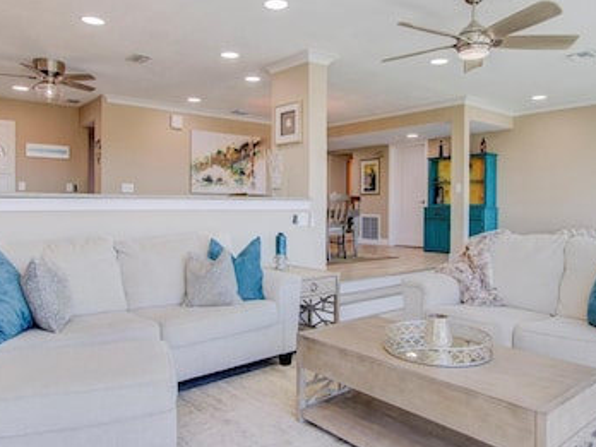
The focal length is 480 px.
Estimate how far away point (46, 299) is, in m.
2.572
